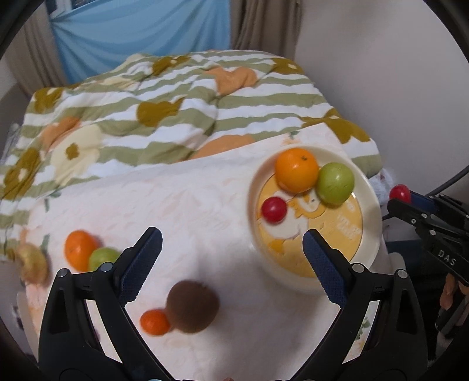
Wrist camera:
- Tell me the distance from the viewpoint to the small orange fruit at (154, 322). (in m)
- Roughly 0.126 meters.
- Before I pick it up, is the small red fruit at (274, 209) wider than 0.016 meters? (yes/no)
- Yes.
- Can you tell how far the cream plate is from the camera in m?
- 0.203 meters.
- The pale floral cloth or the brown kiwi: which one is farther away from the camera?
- The pale floral cloth is deeper.
